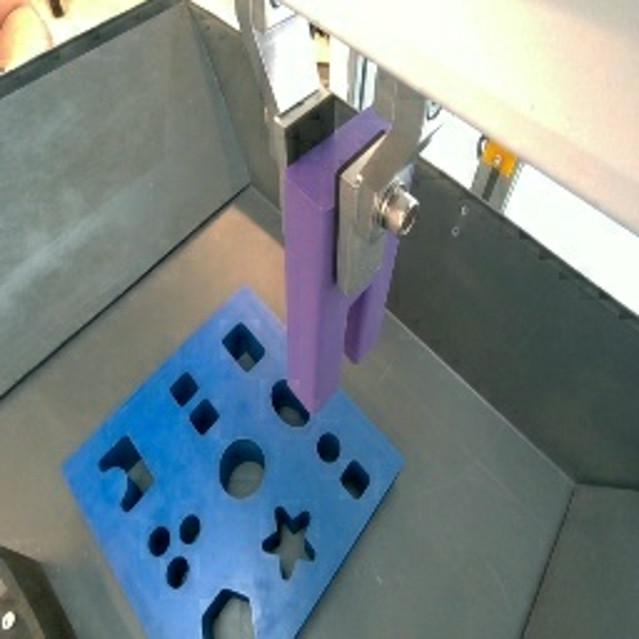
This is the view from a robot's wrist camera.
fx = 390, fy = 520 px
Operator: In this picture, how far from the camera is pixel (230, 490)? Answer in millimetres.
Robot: 391 millimetres.
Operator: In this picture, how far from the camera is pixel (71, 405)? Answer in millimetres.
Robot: 434 millimetres.
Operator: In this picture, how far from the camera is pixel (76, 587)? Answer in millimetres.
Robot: 359 millimetres.
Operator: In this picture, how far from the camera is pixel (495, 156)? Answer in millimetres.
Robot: 410 millimetres.
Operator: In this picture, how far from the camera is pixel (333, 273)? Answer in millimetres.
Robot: 147 millimetres.
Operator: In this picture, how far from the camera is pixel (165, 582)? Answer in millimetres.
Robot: 319 millimetres.
